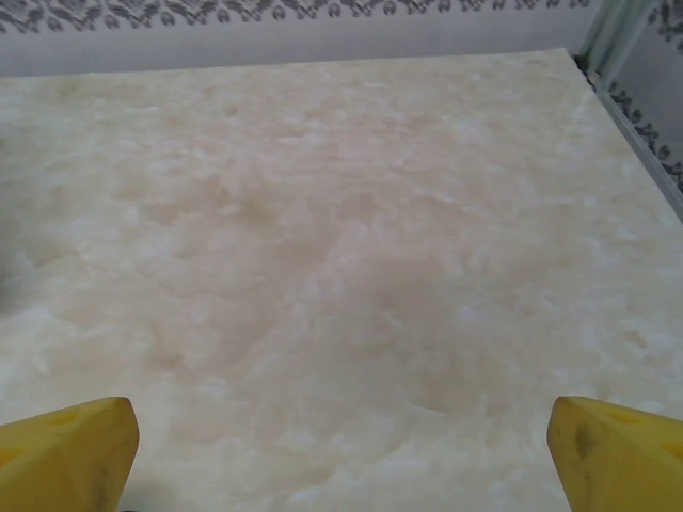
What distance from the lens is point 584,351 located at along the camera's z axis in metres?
0.270

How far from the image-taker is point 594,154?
0.376 m

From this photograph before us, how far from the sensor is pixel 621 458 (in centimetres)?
7.2

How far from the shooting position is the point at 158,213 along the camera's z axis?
0.342 metres

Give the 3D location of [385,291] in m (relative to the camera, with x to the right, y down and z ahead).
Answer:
(0.031, 0.022, 0.297)

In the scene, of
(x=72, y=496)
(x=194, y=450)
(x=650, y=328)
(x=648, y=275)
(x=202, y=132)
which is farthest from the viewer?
(x=202, y=132)

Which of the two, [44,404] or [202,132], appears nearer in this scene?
[44,404]

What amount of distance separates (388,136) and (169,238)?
8.49 inches

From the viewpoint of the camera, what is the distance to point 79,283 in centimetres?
30.5

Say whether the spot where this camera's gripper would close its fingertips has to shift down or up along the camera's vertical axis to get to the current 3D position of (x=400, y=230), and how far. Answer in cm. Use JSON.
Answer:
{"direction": "up", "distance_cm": 5.8}

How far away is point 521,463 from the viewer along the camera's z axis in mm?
232

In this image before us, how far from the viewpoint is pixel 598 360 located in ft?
0.874

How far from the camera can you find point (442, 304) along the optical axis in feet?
0.953

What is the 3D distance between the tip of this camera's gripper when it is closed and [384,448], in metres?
0.163

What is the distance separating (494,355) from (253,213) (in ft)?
0.685

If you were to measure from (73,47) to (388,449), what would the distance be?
522 mm

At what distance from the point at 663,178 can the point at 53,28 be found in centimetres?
64.0

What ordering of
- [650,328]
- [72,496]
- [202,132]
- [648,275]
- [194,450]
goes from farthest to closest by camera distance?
[202,132], [648,275], [650,328], [194,450], [72,496]

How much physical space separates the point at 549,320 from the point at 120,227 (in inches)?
12.95

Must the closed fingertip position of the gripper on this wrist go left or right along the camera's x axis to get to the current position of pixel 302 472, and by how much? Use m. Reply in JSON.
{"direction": "left", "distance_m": 0.022}

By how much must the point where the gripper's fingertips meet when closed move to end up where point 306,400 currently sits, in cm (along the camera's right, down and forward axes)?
(-2.2, 5.0, 16.1)

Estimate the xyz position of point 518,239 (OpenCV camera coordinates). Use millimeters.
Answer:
(136, -16, 322)

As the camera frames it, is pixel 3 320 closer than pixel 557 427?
No

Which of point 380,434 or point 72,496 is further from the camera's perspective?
point 380,434

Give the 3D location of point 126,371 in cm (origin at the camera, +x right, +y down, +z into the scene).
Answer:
(-13.8, 7.1, 26.6)

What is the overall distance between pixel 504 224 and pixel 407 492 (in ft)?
0.684

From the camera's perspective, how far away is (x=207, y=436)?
0.798ft
